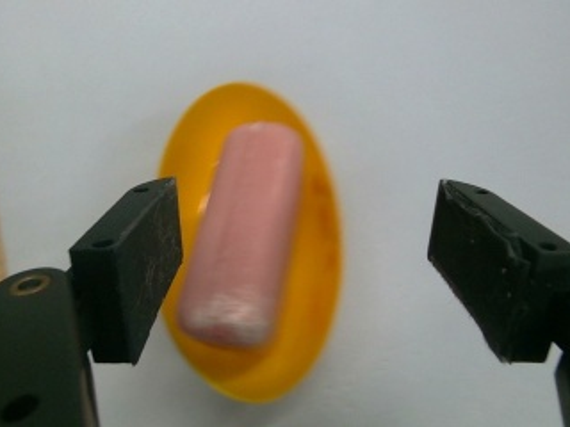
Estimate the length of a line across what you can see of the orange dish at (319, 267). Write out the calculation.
Physical size ≈ 12.8 cm
Opposite edges: (247, 84), (255, 400)
Size in pixels = √((255 − 247)² + (400 − 84)²) = 316 px
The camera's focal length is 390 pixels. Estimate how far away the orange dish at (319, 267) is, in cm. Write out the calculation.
Distance = focal length × physical size / size in pixels = 390 × 12.8 / 316 = 15.8 cm
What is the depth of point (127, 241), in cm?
7.7
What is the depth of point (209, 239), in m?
0.122
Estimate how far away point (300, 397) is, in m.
0.176
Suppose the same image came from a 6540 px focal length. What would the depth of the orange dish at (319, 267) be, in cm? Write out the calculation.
Distance = focal length × physical size / size in pixels = 6540 × 12.8 / 316 = 264.9 cm
